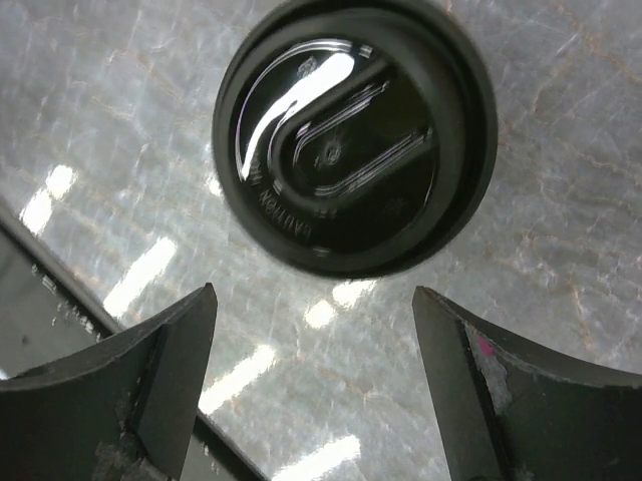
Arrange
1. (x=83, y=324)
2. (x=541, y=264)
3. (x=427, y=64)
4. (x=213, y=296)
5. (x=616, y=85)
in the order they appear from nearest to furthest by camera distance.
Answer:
(x=427, y=64), (x=213, y=296), (x=616, y=85), (x=541, y=264), (x=83, y=324)

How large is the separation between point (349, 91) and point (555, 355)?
79 millimetres

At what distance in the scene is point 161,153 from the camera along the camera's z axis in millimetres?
242

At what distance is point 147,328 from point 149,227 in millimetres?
176

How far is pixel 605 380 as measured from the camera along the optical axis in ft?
0.199

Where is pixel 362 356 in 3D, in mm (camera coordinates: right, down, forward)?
(27, 72, 247)

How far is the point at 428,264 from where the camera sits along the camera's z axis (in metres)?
0.219

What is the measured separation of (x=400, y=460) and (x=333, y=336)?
101 mm

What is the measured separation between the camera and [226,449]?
0.307 m

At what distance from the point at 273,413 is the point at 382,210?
8.73 inches

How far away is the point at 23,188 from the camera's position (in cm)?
28.0

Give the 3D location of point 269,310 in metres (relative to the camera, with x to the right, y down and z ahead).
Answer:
(-0.032, 0.045, 0.255)

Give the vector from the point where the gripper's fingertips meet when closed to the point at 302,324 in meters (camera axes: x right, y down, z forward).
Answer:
(-0.009, 0.032, 0.103)

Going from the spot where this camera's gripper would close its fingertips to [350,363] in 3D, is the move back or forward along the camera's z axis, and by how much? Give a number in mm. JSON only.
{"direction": "forward", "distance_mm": 102}

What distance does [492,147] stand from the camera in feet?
0.352

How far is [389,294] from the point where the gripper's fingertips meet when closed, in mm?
93

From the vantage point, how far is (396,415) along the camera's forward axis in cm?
25.4

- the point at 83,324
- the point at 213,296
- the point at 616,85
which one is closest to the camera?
the point at 213,296

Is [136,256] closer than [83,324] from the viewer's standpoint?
Yes

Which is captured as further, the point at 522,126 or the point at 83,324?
the point at 83,324

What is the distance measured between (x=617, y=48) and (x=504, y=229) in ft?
0.301

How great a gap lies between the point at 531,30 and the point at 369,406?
0.229 metres

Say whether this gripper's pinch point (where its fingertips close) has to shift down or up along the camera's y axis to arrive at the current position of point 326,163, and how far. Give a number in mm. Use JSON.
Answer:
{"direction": "up", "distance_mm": 43}

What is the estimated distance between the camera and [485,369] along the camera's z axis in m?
0.086

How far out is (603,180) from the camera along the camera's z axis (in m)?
0.185

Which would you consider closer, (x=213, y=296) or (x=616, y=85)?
(x=213, y=296)

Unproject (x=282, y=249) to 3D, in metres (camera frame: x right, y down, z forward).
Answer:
(-0.012, 0.002, 0.124)
